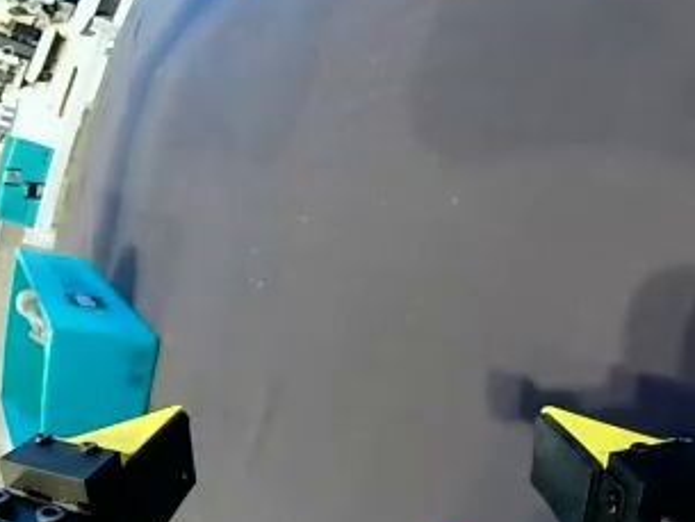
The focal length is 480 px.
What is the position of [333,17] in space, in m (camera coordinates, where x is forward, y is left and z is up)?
(0.428, 0.015, 0.237)

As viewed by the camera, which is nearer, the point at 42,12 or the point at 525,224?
the point at 525,224

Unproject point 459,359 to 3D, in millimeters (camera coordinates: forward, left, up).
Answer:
(292, -69, -62)

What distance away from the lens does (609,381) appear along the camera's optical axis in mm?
227

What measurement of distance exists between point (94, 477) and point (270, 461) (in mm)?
352

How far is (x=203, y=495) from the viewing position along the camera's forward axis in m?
0.450

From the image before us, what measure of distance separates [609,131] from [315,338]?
0.852 feet

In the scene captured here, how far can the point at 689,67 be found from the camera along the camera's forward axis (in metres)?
0.212

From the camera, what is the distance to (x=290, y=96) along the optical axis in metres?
0.448

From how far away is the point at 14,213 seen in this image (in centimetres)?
133.4

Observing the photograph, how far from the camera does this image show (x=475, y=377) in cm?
28.2

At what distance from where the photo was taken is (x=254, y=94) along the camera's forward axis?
493 mm

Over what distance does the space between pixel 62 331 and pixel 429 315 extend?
39.5 centimetres

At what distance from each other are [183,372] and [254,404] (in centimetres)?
13.1

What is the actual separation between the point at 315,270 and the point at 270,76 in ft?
0.752

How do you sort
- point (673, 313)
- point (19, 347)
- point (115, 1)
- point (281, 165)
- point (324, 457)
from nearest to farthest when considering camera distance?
1. point (673, 313)
2. point (324, 457)
3. point (281, 165)
4. point (19, 347)
5. point (115, 1)

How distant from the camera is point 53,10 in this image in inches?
128.93

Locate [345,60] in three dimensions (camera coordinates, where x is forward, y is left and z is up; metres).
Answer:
(0.406, 0.003, 0.179)

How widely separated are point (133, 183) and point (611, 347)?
2.225ft

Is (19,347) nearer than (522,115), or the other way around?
(522,115)

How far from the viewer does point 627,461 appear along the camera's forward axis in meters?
0.067

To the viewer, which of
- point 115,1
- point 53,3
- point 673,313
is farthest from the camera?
point 115,1

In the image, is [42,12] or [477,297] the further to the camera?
[42,12]
